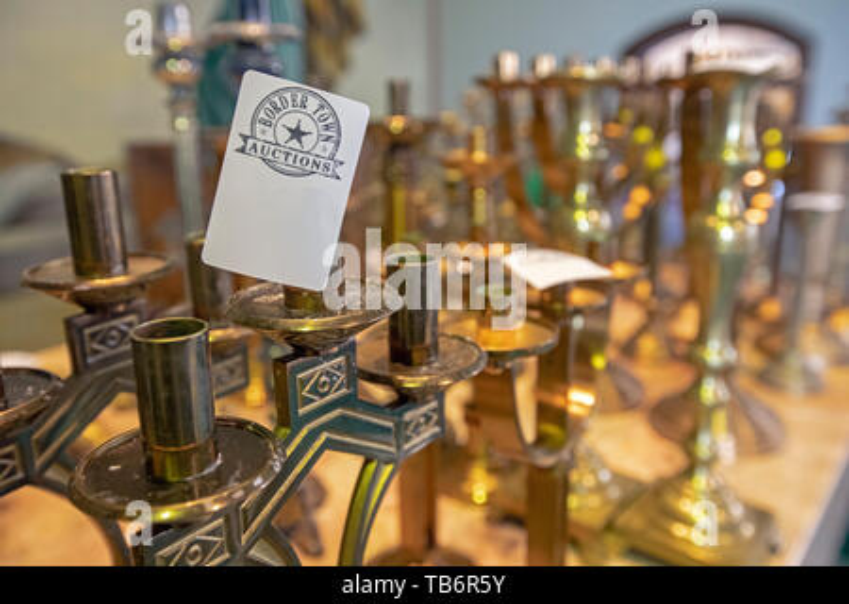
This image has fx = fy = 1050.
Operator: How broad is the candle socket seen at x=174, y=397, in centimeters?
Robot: 2.6
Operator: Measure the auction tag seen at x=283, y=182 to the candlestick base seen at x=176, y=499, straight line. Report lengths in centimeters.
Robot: 12.1
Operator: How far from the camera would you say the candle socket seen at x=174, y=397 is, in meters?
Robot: 0.364
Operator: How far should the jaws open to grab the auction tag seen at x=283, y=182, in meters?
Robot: 0.047
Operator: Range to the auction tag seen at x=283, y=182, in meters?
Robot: 0.392
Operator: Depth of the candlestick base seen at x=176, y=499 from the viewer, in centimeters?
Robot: 36.3
